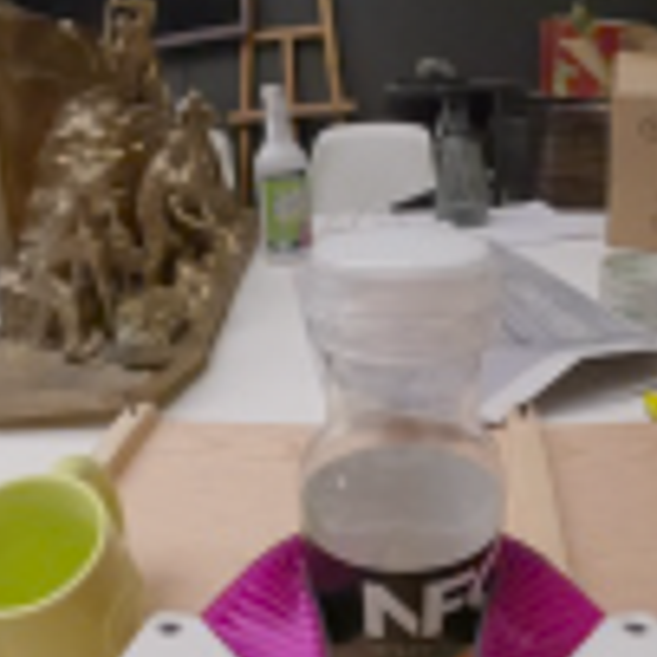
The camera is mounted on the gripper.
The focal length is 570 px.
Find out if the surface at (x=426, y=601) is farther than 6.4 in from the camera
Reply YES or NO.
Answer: NO
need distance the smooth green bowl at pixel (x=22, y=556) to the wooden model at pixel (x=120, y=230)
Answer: about 13.2 in
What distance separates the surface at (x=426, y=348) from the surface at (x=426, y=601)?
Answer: about 2.1 in
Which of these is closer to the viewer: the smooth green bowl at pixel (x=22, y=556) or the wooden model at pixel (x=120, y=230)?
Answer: the smooth green bowl
